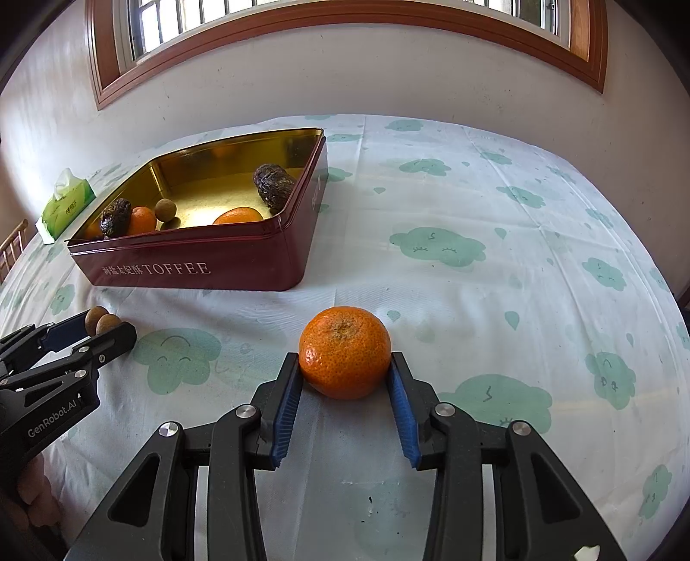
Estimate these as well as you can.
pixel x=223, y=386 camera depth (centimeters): 12.2
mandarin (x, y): x=345, y=352
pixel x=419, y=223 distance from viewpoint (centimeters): 20.2
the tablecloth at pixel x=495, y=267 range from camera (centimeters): 17.0
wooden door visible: No.
